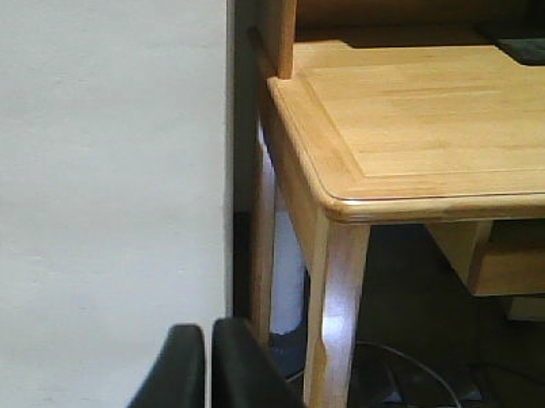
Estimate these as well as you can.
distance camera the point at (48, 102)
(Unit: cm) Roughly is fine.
78 cm
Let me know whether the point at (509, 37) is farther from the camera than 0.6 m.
Yes
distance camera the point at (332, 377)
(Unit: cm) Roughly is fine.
71 cm
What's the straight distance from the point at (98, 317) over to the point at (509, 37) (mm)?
690 mm
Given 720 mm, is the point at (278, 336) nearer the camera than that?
No
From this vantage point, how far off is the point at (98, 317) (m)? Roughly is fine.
0.95 m
